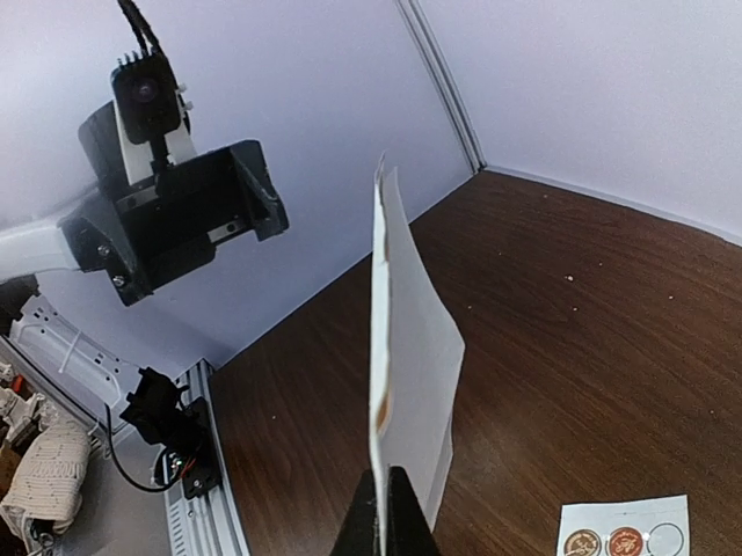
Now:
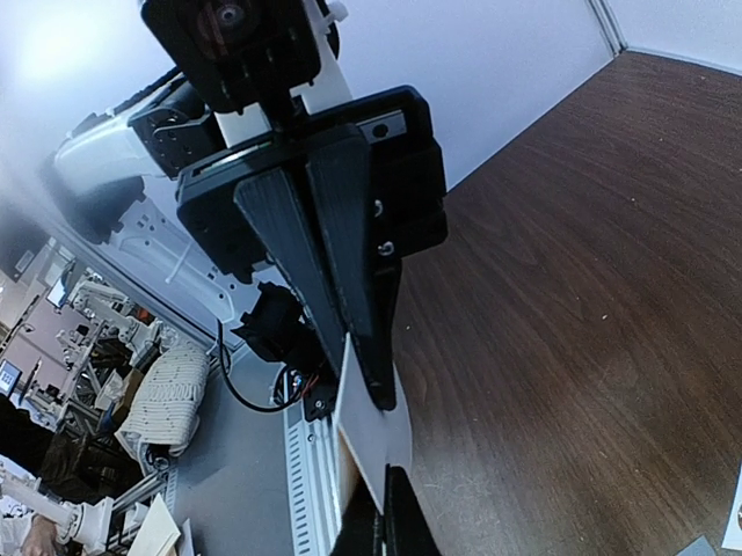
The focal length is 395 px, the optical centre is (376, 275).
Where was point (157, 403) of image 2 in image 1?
[40, 479]
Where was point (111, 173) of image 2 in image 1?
[30, 262]
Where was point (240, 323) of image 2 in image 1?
[127, 403]
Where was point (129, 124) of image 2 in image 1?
[58, 225]
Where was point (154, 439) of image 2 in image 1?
[39, 514]
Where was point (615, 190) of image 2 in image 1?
[454, 299]
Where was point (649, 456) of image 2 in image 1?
[481, 513]
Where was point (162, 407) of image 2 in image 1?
[46, 483]
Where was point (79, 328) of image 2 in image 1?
out of view
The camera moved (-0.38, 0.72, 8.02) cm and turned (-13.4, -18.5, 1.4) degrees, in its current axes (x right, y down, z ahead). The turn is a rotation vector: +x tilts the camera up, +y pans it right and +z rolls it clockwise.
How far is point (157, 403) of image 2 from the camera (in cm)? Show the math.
Same point in image 1: (40, 479)
Lens distortion: too large to triangulate
Depth by eye ≈ 67.8 cm
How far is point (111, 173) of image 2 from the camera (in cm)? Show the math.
Same point in image 1: (30, 262)
Lens distortion: too large to triangulate
Depth by eye ≈ 27.9 cm
